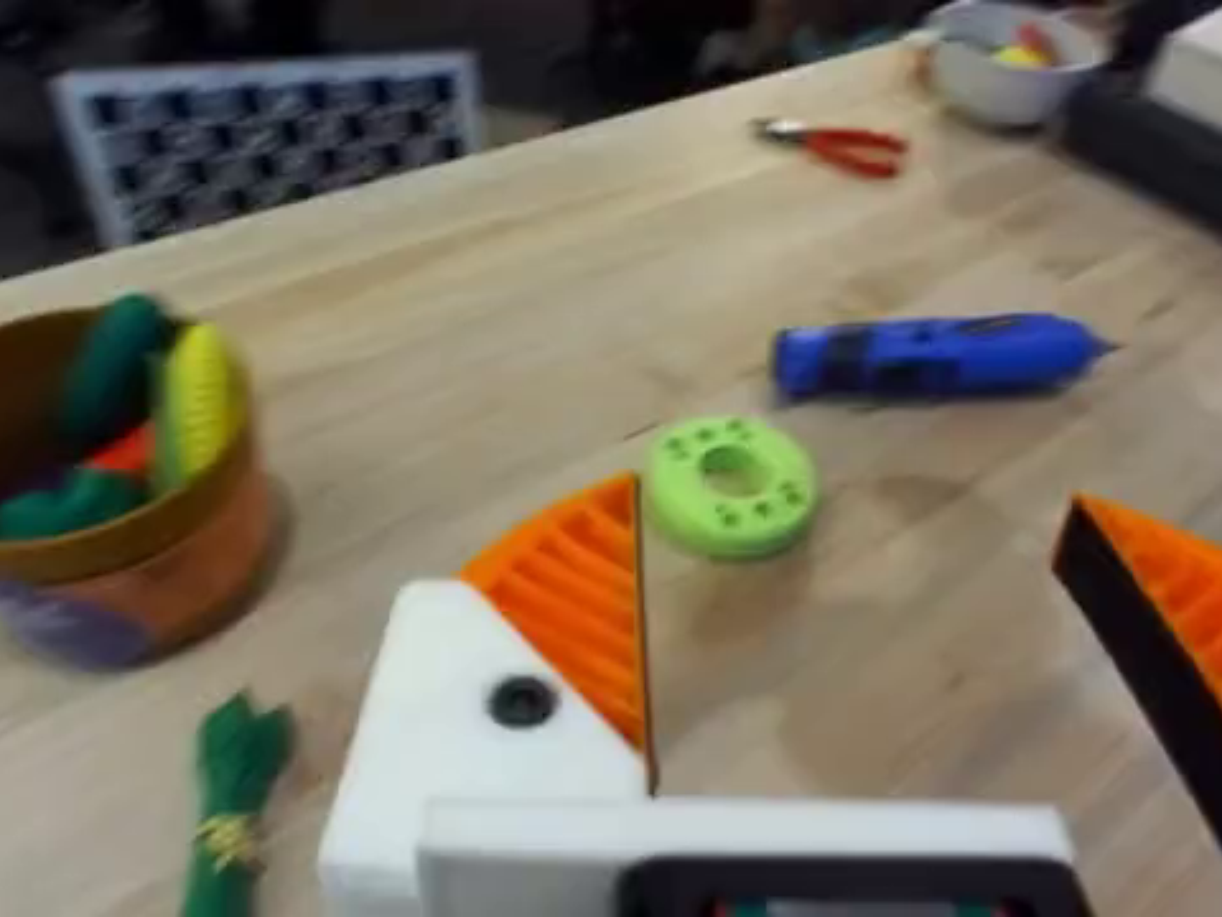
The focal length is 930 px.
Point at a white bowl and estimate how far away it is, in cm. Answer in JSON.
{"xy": [1004, 92], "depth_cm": 80.3}
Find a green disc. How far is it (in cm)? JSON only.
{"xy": [731, 487], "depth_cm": 50.0}
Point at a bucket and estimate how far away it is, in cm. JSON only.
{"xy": [115, 589], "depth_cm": 36.0}
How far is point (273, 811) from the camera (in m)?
0.366
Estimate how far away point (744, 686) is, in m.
0.421
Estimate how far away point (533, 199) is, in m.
0.690
